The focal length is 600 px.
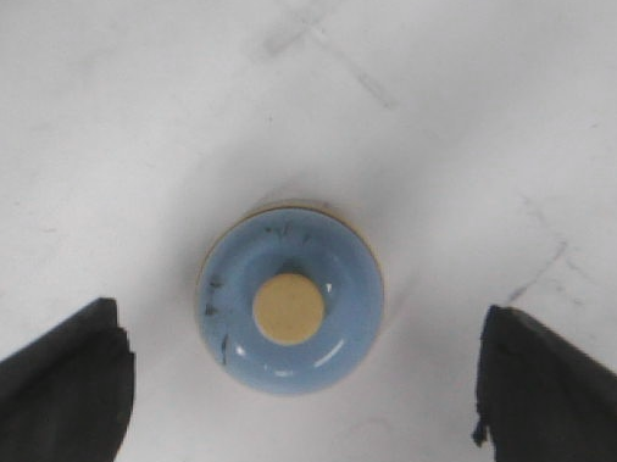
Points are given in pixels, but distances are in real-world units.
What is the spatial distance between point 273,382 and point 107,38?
0.128 meters

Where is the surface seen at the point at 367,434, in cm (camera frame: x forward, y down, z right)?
(20.6, 6.9, 2.0)

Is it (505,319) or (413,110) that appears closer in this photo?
(505,319)

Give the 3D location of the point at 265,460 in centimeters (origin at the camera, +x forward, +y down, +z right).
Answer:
(20.5, 7.7, -1.5)

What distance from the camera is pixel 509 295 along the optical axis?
20.8 centimetres

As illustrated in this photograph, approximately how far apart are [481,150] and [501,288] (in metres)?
0.048

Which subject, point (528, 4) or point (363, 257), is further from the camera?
point (528, 4)

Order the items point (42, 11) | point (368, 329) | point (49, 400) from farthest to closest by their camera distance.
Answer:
1. point (42, 11)
2. point (368, 329)
3. point (49, 400)

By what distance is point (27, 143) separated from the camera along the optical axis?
205 mm

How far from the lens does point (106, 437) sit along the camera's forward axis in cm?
10.2

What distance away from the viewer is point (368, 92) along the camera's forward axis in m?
0.208

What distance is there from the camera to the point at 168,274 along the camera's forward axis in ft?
0.674

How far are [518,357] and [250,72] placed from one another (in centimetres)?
14.2

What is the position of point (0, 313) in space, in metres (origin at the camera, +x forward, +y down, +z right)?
(0.205, 0.028, -0.104)

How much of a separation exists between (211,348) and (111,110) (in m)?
0.090

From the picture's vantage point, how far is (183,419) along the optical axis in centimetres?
20.5

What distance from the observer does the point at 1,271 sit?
20.5 centimetres

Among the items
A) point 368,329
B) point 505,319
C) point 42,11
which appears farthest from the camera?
point 42,11

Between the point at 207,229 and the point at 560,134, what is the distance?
12.7 cm

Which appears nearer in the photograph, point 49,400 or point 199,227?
point 49,400

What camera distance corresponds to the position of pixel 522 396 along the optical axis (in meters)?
0.098

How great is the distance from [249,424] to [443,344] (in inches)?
2.81

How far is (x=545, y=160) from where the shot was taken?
208 millimetres
